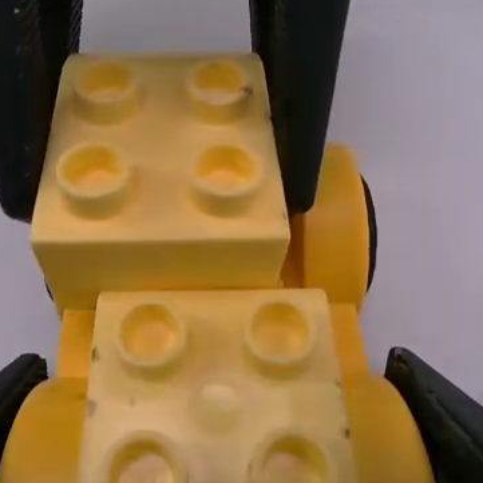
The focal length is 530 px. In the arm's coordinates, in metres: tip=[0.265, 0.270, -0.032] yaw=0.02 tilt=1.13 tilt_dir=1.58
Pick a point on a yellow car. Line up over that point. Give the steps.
Yellow car: pixel (43, 444)
Spot straight below the gripper: (212, 381)
Gap right in the image ≈ -0.021 m
Gap up in the image ≈ -0.016 m
Image right, in the arm's axes = (cos(yaw), sin(yaw)) = (cos(0.02), sin(0.02)) = (1.000, 0.020)
Image up, in the arm's axes = (-sin(yaw), cos(yaw)) = (-0.020, 1.000)
Move = gap right × image right + gap up × image up = -0.021 × (1.000, 0.020) + (-0.016) × (-0.020, 1.000) = (-0.021, -0.016) m
Goal = tip + move = (0.265, 0.270) + (-0.021, -0.016) = (0.244, 0.254) m
Distance to move = √((-0.021)² + (-0.016)²) = 0.026 m
Lined up before the move (within 0.02 m)? 0.026 ≥ 0.02, so no
